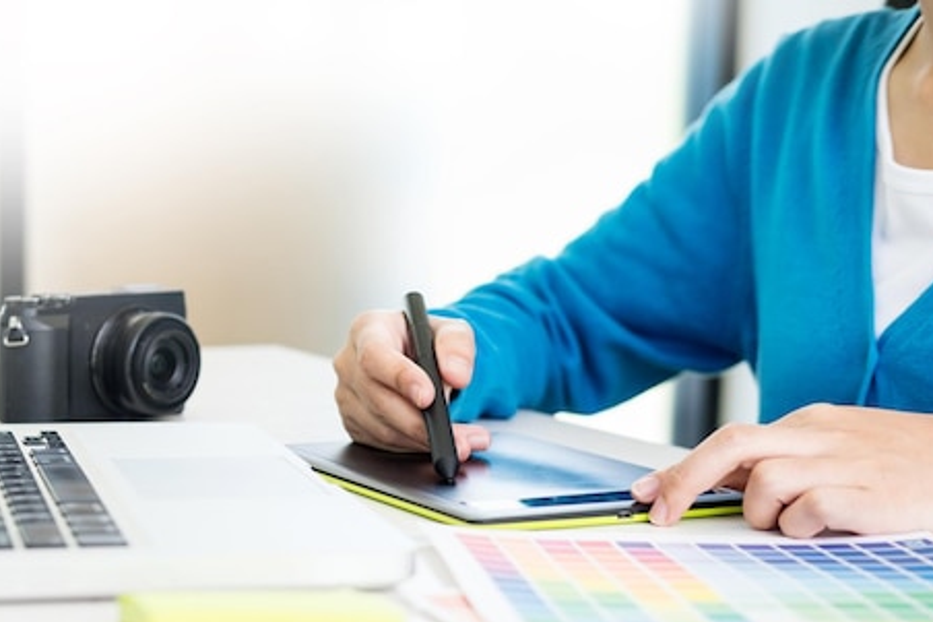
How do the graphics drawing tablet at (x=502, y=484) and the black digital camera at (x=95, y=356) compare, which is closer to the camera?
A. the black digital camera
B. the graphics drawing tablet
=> B. the graphics drawing tablet
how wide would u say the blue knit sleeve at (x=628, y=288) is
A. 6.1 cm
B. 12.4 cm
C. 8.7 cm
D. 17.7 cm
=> B. 12.4 cm
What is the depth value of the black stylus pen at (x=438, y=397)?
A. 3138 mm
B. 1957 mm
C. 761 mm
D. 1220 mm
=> D. 1220 mm
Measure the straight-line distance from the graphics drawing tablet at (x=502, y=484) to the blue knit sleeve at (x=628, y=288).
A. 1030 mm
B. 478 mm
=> B. 478 mm
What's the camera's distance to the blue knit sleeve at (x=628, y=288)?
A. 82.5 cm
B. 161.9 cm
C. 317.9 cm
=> B. 161.9 cm
